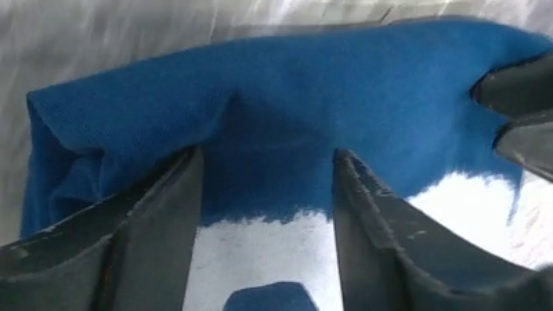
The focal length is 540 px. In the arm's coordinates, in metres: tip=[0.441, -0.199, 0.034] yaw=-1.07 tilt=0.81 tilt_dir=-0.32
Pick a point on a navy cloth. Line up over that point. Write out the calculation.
Navy cloth: pixel (270, 104)
Going straight down, the gripper lands at: (250, 150)
Offset right in the image ≈ 0.005 m
Offset up in the image ≈ 0.015 m
Image right, in the arm's axes = (cos(yaw), sin(yaw)) = (cos(-1.07), sin(-1.07)) = (0.480, -0.877)
Image up, in the arm's axes = (-sin(yaw), cos(yaw)) = (0.877, 0.480)
Move = offset right × image right + offset up × image up = 0.005 × (0.480, -0.877) + 0.015 × (0.877, 0.480) = (0.016, 0.003) m
Goal = tip + move = (0.441, -0.199) + (0.016, 0.003) = (0.457, -0.196) m
Length of the move = √(0.016² + 0.003²) = 0.016 m
Lined up before moving (within 0.02 m)? 0.016 < 0.02, so yes
